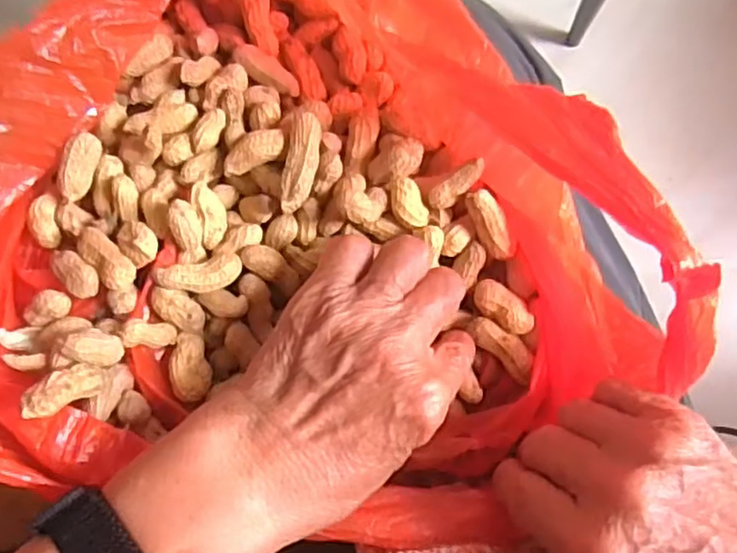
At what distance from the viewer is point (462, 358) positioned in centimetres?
28.9

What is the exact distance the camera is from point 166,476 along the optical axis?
236 mm

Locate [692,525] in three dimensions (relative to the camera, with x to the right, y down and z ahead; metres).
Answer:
(0.107, 0.082, 0.229)

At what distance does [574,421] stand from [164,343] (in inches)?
6.87

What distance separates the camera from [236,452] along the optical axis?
0.795 ft

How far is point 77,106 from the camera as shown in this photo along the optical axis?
300 millimetres

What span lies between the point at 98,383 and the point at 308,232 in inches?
4.48

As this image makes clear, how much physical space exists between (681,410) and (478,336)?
91 millimetres

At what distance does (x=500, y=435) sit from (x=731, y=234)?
1.914ft

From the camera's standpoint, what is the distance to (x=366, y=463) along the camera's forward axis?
9.92 inches

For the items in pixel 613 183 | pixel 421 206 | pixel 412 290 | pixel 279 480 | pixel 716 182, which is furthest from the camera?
pixel 716 182

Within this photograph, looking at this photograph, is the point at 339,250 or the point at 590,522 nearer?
the point at 590,522

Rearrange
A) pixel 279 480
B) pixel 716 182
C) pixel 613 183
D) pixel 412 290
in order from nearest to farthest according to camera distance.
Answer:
pixel 613 183
pixel 279 480
pixel 412 290
pixel 716 182

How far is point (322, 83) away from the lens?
324 mm

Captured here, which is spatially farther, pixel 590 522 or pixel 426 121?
pixel 426 121

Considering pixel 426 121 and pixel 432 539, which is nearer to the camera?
pixel 432 539

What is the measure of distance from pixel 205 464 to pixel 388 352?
77 millimetres

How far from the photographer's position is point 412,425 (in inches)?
9.83

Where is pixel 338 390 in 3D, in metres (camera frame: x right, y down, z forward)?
(-0.012, 0.043, 0.254)

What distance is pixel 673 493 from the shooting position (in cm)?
23.5

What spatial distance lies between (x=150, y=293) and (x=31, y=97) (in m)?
0.10

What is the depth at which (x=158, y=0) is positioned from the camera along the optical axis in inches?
11.68

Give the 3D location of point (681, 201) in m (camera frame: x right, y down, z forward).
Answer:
(0.346, -0.082, 0.773)
